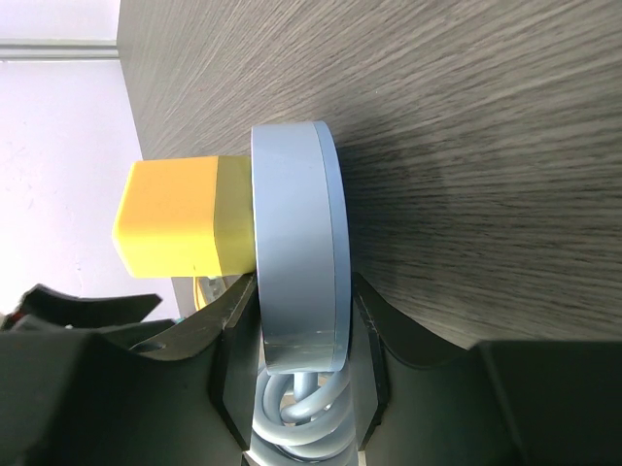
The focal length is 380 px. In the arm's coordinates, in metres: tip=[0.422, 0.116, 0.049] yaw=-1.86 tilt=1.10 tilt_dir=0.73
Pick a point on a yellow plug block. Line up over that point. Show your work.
Yellow plug block: at (185, 216)
Spot straight below the gripper: (380, 257)
Error right in the image ≈ -0.005 m
Error up in the image ≈ 0.032 m
Image right, in the arm's axes = (cos(yaw), sin(yaw)) = (cos(-1.86), sin(-1.86)) = (-0.285, -0.958)
Image up, in the arm's axes = (-sin(yaw), cos(yaw)) = (0.958, -0.285)
Move = error right × image right + error up × image up = -0.005 × (-0.285, -0.958) + 0.032 × (0.958, -0.285) = (0.032, -0.004) m
Goal = tip + move = (0.422, 0.116) + (0.032, -0.004) = (0.454, 0.112) m
Length of the move = √(0.032² + (-0.004)²) = 0.032 m
Lined up before moving (within 0.02 m)? 0.032 ≥ 0.02, so no
